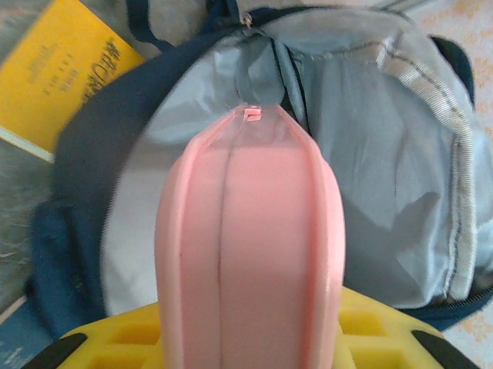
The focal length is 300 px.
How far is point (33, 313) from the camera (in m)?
0.22
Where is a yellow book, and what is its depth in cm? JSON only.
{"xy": [69, 55], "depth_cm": 25.8}
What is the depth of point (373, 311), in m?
0.07
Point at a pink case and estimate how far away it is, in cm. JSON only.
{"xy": [250, 224], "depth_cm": 5.3}
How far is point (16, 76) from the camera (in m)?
0.22
